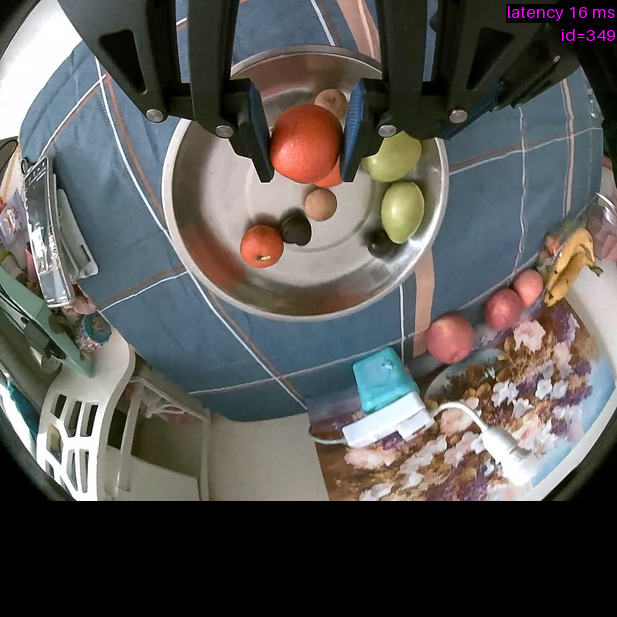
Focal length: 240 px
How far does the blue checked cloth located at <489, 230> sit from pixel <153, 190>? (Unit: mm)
~385 millimetres
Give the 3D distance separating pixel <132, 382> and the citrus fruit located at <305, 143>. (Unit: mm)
It's about 484 millimetres.
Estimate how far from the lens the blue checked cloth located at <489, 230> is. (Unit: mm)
About 248 millimetres from the camera.
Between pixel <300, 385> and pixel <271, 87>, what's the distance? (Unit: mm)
Just about 401 millimetres.
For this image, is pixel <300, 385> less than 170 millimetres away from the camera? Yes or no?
No
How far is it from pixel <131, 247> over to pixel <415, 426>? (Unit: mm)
It comes to 391 millimetres.
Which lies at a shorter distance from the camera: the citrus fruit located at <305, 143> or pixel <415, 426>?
The citrus fruit located at <305, 143> is closest.
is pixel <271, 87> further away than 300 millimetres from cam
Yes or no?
No
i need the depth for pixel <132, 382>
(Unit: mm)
Its depth is about 280 millimetres.
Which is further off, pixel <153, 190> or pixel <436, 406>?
Pixel <436, 406> is deeper.
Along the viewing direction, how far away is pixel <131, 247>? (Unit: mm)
The camera is 195 millimetres from pixel <131, 247>.
